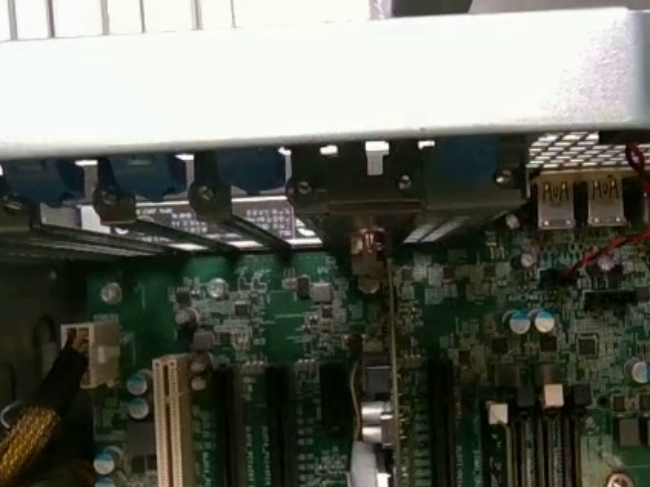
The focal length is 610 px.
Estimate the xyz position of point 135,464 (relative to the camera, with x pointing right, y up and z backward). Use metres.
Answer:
(-0.073, -0.086, -0.231)

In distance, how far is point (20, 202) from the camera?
0.13 metres

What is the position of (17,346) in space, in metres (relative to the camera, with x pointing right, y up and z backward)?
(-0.103, -0.035, -0.205)

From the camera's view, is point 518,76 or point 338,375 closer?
point 518,76

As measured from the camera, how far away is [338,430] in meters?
0.23

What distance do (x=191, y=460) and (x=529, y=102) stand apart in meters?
0.20

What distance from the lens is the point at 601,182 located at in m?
0.21

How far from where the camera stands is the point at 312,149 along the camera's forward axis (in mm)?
126

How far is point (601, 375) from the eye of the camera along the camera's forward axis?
224mm

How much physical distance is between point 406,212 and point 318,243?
0.10 metres

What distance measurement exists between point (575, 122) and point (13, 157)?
79 mm

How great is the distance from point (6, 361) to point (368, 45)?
17.1cm

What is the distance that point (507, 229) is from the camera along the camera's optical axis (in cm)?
23.0

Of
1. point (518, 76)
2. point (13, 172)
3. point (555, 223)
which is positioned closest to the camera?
point (518, 76)

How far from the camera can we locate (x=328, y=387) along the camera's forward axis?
227 millimetres

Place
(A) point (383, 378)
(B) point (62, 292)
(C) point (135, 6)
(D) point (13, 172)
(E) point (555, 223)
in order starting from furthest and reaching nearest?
(C) point (135, 6), (B) point (62, 292), (E) point (555, 223), (A) point (383, 378), (D) point (13, 172)

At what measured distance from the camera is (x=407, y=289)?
232 mm

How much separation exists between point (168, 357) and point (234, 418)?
34mm

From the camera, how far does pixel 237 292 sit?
23.6 cm

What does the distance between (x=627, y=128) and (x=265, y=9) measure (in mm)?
211

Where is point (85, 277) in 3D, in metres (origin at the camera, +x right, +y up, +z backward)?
(-0.094, -0.014, -0.240)

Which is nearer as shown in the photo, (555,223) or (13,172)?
(13,172)

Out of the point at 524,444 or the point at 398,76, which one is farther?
the point at 524,444
